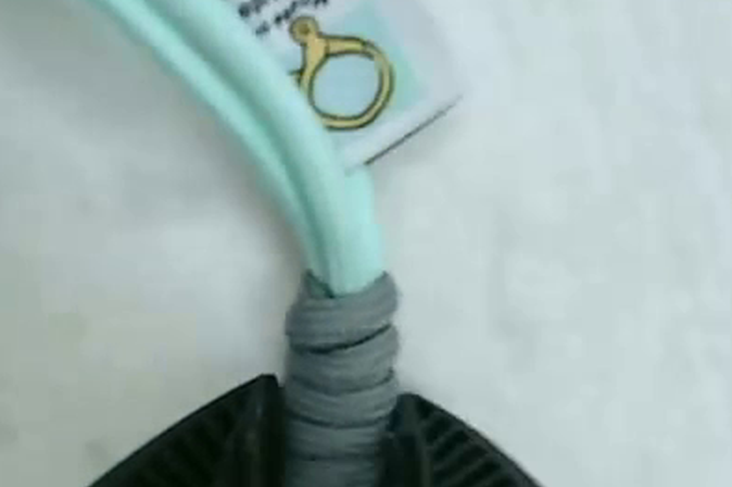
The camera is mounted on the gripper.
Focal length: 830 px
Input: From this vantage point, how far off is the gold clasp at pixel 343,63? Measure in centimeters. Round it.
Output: 13 cm
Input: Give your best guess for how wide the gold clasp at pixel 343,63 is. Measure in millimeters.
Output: 13 mm
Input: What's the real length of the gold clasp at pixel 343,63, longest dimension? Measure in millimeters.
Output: 18 mm
